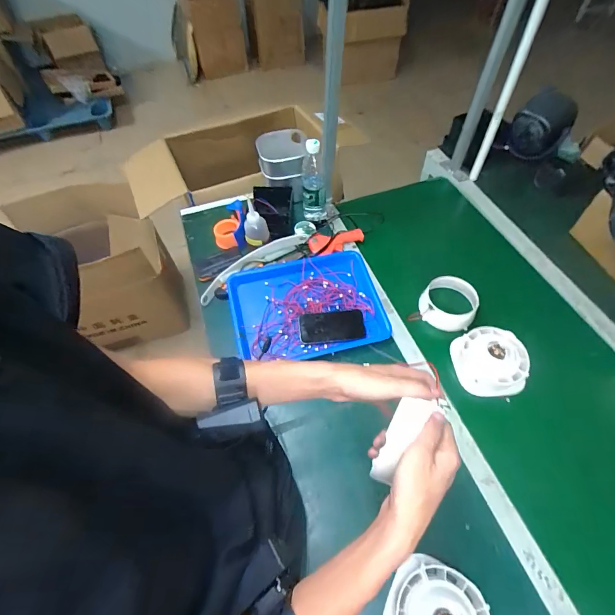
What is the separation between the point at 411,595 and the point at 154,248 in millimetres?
1446

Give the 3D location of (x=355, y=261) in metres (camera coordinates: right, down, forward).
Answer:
(0.118, -0.114, 0.866)

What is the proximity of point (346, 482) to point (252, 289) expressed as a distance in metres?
0.459

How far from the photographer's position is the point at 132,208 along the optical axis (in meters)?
1.420

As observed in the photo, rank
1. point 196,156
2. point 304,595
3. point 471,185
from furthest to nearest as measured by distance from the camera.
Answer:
point 196,156 → point 471,185 → point 304,595

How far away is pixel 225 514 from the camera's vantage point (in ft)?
1.126

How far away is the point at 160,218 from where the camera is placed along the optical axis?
1.658 metres

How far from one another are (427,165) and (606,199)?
0.501 m

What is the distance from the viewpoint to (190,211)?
104.7 centimetres

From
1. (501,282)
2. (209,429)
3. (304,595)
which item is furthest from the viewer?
(501,282)

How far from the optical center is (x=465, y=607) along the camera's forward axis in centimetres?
48.6

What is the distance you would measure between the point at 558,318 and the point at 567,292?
6.9 cm

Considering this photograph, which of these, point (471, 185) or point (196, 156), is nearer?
point (471, 185)

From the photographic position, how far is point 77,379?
0.882ft

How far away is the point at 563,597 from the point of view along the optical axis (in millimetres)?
532

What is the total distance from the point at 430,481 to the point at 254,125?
1.295 meters

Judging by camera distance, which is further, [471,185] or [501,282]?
[471,185]

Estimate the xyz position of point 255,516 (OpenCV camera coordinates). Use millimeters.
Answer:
(-59, 237, 398)

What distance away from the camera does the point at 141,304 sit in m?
1.349

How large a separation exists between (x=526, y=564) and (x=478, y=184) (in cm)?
96.7

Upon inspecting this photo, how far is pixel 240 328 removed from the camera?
2.491 ft

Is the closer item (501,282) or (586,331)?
(586,331)

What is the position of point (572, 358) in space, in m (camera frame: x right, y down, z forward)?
(0.663, 0.129, 0.879)
